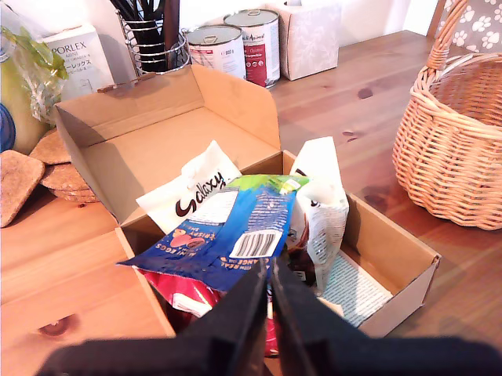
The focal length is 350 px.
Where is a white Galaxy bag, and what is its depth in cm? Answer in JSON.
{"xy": [192, 197], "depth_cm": 35.0}
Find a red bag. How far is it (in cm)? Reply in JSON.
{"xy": [184, 294], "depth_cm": 22.4}
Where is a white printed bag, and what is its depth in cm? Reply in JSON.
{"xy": [321, 207], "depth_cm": 29.6}
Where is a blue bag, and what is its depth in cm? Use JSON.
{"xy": [228, 236], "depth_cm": 26.4}
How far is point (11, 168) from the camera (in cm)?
44.2
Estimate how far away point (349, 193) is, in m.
0.337
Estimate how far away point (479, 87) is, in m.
0.453
